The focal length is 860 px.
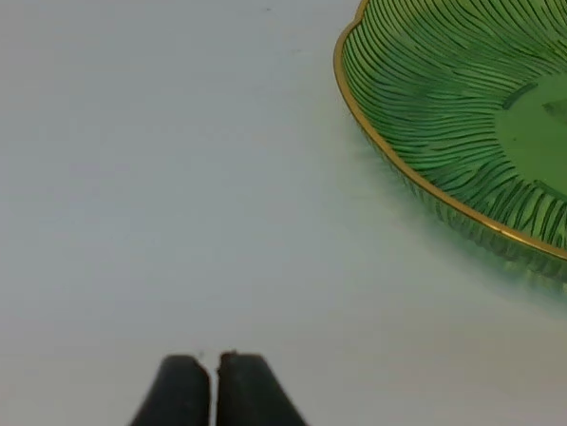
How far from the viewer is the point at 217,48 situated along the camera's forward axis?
0.43 m

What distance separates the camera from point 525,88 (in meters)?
0.40

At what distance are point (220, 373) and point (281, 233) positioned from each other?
8.89 inches

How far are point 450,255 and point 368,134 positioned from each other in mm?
58

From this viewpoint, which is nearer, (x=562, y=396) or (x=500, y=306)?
(x=562, y=396)

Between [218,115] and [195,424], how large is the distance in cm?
30.3

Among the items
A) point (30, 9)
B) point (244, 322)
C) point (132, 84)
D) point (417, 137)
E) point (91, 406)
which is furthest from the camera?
point (30, 9)

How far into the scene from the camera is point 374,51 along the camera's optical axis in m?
0.38

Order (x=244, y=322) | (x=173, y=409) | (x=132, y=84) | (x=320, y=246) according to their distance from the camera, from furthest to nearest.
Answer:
1. (x=132, y=84)
2. (x=320, y=246)
3. (x=244, y=322)
4. (x=173, y=409)

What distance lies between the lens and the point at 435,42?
0.41m

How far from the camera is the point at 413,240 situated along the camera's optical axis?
33.3cm

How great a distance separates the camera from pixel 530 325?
304mm

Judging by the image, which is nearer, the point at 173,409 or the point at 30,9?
the point at 173,409

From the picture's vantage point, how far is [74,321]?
0.966 ft

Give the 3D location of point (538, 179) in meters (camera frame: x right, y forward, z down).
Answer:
(0.101, 0.355, -0.014)

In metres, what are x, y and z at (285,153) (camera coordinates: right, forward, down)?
(0.001, 0.369, -0.025)

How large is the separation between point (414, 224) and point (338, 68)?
6.7 cm

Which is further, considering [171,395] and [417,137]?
[417,137]

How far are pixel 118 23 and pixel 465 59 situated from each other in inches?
6.97

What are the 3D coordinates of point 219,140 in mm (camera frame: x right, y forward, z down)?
(-28, 374, -32)

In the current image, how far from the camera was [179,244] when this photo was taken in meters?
0.33

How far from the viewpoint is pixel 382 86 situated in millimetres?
374

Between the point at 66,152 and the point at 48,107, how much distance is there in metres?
0.04
